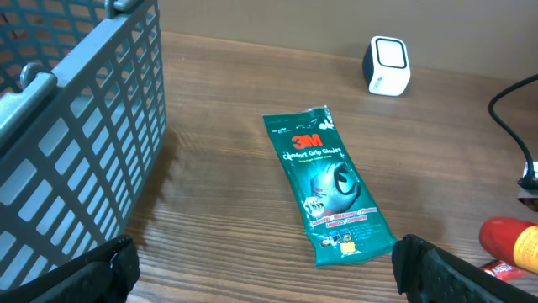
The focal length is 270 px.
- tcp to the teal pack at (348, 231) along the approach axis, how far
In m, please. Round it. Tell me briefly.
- It's 0.23 m.
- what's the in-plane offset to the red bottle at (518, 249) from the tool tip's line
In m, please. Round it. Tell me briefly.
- I'd say 0.28 m right and 0.16 m down.
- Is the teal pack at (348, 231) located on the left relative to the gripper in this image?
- No
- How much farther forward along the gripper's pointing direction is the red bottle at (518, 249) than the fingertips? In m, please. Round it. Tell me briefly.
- Something like 0.16 m.
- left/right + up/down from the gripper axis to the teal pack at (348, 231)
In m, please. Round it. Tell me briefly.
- Move 0.11 m right and 0.20 m down.
